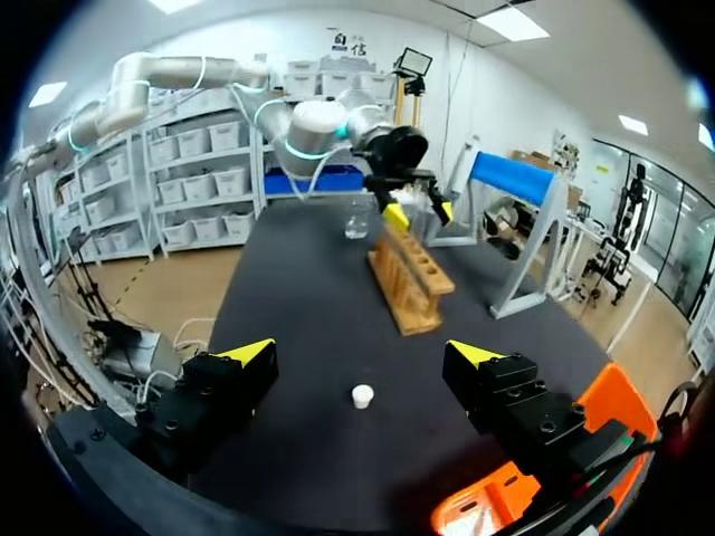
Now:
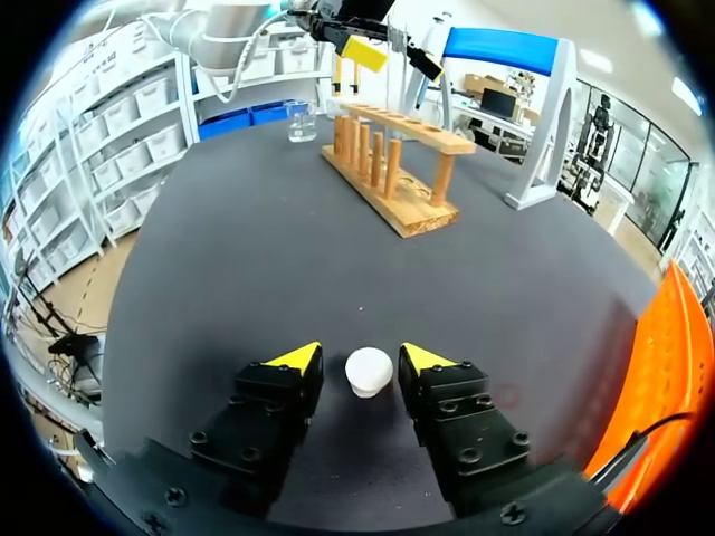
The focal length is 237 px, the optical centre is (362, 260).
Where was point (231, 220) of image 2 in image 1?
[301, 301]
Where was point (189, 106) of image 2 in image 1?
[258, 155]
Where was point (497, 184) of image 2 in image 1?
[490, 293]
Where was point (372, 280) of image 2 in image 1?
[377, 357]
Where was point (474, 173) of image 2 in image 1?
[475, 283]
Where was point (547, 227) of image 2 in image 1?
[517, 332]
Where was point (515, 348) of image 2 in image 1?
[444, 407]
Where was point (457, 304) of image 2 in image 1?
[419, 377]
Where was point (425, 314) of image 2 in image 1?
[399, 379]
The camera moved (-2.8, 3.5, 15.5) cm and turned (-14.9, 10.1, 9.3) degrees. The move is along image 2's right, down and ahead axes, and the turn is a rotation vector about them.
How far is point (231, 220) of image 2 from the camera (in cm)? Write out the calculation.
Same point in image 1: (301, 301)
Lens distortion: too large to triangulate
Estimated depth ≈ 22.3 cm
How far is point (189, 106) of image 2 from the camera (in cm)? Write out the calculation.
Same point in image 1: (258, 155)
Lens distortion: too large to triangulate
Estimated depth ≈ 108.0 cm
